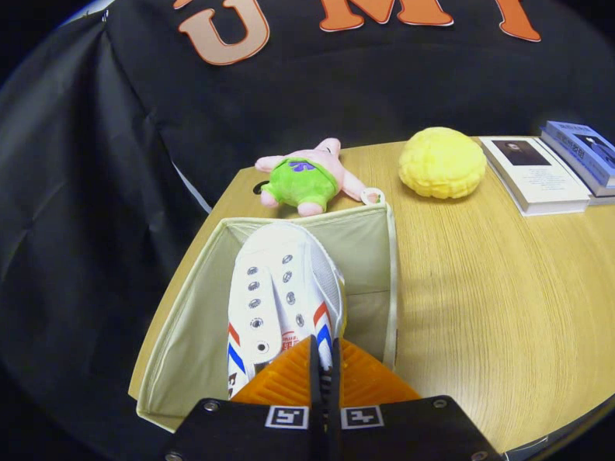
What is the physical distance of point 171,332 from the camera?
19.1 centimetres

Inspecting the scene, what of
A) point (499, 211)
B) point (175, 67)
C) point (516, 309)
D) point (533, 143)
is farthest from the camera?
point (175, 67)

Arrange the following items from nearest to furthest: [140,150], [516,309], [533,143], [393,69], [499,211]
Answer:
[516,309] < [499,211] < [533,143] < [393,69] < [140,150]

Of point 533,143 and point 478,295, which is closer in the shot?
point 478,295

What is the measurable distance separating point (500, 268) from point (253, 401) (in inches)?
13.81

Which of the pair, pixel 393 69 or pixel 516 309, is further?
pixel 393 69

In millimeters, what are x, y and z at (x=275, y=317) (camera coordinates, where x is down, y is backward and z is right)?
(56, -136, -19)

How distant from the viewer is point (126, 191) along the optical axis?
716mm

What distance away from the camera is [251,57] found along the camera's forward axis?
56.6cm

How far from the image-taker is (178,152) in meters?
0.859

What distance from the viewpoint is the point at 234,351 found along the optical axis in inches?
4.95

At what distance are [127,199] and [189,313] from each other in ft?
2.488

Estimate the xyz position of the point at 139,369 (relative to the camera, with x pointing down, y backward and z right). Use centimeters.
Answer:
(30.6, -34.1, -33.7)

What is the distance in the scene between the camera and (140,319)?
747 mm

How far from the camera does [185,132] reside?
790mm

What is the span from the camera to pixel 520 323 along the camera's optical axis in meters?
0.208

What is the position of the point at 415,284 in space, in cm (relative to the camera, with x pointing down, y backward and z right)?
(8.4, -31.4, 14.4)

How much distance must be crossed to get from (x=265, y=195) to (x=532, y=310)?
1.542 ft

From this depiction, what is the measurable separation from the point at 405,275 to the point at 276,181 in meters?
0.280

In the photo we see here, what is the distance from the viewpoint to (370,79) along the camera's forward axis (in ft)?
1.851

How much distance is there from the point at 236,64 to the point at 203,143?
1.143 ft

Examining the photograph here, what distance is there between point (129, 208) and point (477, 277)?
98.2 cm

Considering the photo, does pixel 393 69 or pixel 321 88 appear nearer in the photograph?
pixel 393 69
